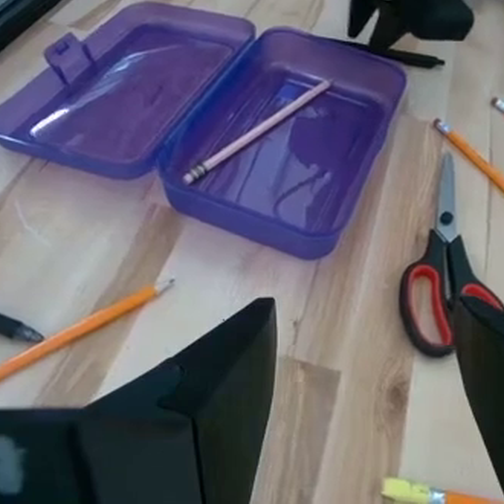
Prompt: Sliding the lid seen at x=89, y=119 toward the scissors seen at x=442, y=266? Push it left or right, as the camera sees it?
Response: right

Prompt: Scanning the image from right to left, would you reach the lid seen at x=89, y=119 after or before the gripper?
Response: after

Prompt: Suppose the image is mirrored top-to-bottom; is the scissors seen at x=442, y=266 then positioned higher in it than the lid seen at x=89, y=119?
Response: yes

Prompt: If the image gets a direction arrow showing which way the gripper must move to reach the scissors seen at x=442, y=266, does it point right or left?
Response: right

